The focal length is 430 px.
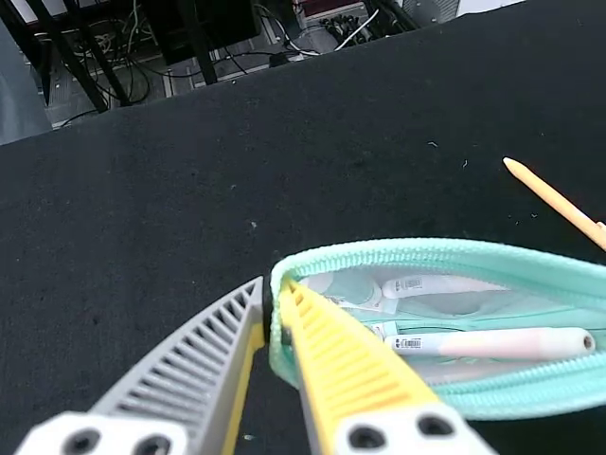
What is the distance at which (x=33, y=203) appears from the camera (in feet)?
1.045

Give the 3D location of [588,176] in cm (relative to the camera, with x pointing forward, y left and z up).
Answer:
(28.6, -19.6, 3.0)

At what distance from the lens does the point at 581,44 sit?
320 millimetres

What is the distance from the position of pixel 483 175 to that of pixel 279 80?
0.165m

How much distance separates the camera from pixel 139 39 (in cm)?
154.9

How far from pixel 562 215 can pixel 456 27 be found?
0.537ft

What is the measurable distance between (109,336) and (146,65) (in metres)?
1.432

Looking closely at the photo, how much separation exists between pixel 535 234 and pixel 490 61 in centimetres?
13.5

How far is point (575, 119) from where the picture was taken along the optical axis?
0.300 metres

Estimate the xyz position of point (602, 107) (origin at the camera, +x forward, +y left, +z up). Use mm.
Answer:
(302, -218, 80)

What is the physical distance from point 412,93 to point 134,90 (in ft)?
4.483

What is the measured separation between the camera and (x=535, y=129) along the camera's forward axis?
0.984ft

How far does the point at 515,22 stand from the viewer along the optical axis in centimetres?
33.1

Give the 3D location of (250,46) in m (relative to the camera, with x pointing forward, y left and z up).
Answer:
(1.453, 0.142, 0.587)

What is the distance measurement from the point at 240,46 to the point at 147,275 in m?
1.326

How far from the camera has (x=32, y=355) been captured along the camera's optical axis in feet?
0.912

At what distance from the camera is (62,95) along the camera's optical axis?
1.506m

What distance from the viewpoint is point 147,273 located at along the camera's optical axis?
29.0 centimetres
